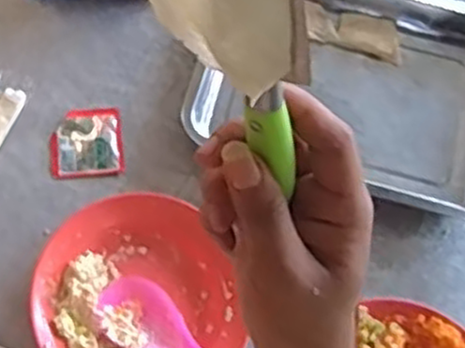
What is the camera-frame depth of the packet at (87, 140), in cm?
81.7
